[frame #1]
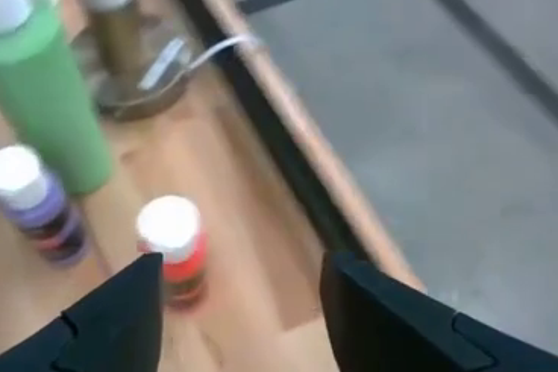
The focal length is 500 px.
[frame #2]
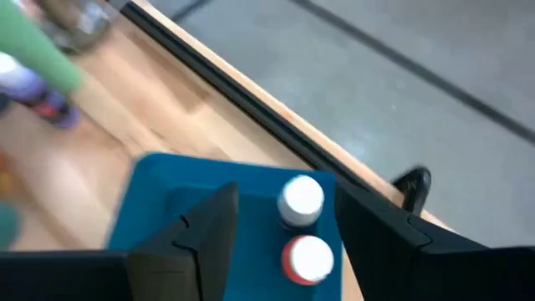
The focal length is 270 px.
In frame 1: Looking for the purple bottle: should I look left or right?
left
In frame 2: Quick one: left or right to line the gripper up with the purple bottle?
left
